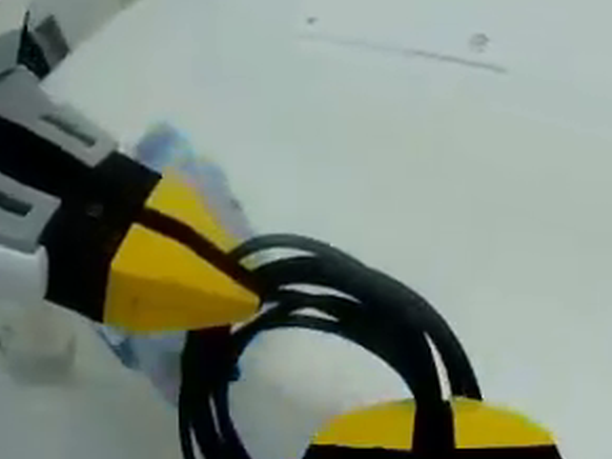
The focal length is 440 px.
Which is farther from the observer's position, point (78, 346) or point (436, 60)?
point (436, 60)

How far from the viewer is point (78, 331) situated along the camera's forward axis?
31.3 cm

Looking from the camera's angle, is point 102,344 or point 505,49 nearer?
point 102,344

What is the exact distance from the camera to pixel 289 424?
0.734 feet

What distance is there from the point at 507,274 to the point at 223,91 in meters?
0.32

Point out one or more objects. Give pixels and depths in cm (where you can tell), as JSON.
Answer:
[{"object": "cable", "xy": [335, 274]}, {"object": "packet", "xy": [177, 152], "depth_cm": 36.4}]

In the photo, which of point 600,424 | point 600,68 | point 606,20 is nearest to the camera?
point 600,424

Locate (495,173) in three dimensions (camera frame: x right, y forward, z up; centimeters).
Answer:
(12.2, 26.8, 3.6)

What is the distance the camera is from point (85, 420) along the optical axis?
267mm

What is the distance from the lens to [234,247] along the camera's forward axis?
0.15 meters

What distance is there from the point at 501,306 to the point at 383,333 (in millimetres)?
116

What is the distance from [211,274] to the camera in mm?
132

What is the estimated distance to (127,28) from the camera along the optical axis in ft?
2.19

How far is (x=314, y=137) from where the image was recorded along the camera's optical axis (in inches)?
13.52

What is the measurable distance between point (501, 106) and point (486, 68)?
0.167ft

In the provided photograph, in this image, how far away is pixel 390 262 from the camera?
25.8cm

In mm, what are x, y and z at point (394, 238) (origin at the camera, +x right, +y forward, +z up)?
(53, 267, -6)

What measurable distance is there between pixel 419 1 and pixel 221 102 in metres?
0.24
